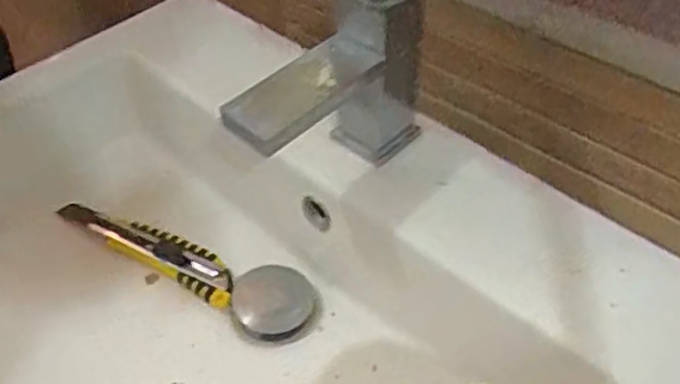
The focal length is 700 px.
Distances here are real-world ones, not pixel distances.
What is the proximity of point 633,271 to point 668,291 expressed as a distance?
2.3cm

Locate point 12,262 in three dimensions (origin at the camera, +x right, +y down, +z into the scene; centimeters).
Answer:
(-27.6, 5.9, 58.7)

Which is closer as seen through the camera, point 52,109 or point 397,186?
point 397,186

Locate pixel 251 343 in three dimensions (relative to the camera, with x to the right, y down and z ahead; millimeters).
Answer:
(-69, 118, 545)

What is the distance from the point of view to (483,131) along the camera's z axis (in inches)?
23.99

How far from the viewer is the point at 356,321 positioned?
554mm

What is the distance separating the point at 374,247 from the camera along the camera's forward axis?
527mm

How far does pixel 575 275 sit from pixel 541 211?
5.5 centimetres

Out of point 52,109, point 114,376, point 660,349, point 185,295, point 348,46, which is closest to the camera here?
point 660,349

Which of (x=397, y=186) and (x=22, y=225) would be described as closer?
(x=397, y=186)

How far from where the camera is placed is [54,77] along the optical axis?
0.622 metres

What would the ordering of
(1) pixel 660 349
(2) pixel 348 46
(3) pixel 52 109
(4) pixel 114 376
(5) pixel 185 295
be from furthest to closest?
(3) pixel 52 109 > (5) pixel 185 295 > (4) pixel 114 376 > (2) pixel 348 46 > (1) pixel 660 349

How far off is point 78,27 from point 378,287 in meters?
0.372

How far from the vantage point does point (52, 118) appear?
0.632 m

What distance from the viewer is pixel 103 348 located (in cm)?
53.3

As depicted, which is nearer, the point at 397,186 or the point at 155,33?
the point at 397,186

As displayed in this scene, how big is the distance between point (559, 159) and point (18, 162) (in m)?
0.476

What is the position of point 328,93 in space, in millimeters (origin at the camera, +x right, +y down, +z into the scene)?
(-8, -62, 436)

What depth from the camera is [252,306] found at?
0.560m

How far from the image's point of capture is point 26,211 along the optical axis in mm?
614

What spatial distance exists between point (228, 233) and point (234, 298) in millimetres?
64

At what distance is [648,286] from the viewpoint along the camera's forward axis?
448 millimetres

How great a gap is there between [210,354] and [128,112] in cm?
25.6
